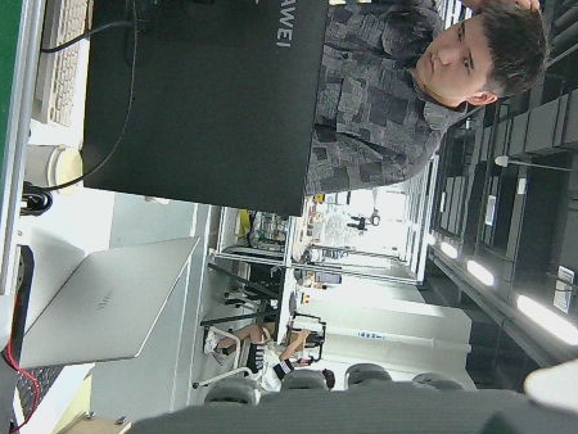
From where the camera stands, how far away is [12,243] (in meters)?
0.385

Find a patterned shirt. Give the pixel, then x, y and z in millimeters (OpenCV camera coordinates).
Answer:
(367, 91), at (146, -232, 1102)

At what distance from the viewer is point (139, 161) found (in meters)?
0.817

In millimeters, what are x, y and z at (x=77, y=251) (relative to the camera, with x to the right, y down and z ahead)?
(-339, 55, 977)

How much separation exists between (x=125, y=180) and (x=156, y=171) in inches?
1.87

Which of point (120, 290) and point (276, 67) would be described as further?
point (120, 290)

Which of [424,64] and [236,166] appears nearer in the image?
[236,166]

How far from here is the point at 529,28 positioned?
3.245 feet

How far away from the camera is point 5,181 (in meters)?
0.364

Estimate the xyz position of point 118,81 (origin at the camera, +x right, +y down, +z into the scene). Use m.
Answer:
(-0.227, -0.181, 0.813)

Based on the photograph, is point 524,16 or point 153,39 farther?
point 524,16

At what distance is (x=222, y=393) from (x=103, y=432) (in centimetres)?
97.1

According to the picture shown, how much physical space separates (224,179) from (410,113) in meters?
0.450

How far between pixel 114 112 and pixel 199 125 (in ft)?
0.392

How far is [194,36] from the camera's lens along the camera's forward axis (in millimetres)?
790

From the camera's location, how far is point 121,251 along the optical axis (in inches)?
39.25

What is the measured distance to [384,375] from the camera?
0.148 meters

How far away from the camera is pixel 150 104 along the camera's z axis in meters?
0.806
